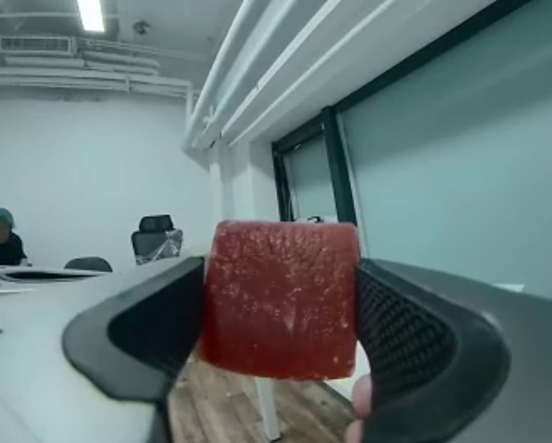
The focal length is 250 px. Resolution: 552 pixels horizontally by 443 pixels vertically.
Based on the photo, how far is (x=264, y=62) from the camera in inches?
52.11

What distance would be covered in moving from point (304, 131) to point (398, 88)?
95.0 centimetres

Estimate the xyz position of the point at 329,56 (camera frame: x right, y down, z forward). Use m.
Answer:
(0.316, -0.915, 1.203)

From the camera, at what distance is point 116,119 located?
280.7cm

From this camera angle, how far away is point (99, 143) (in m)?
2.734

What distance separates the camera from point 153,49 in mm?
2471

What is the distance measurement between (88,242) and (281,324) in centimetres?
345.0

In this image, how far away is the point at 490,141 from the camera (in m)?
0.882

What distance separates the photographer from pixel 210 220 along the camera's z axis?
3376mm

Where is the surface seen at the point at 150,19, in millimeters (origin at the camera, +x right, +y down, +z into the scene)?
(-1471, -2171, 2049)

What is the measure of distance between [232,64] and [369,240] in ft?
4.754

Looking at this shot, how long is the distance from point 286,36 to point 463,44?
0.911 m

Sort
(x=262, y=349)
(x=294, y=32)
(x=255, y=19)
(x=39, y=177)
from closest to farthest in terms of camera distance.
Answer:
(x=262, y=349)
(x=255, y=19)
(x=294, y=32)
(x=39, y=177)

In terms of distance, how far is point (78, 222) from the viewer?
8.731 feet

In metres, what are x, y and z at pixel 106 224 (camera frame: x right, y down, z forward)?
(-2.033, 0.135, 2.812)

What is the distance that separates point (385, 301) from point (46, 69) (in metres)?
3.635

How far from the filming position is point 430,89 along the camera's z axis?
1.063 m

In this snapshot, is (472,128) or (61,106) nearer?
(472,128)

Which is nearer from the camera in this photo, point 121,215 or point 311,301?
point 311,301

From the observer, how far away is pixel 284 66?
1428mm

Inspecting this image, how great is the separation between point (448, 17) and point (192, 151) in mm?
3187

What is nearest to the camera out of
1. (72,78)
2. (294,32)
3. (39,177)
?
(294,32)
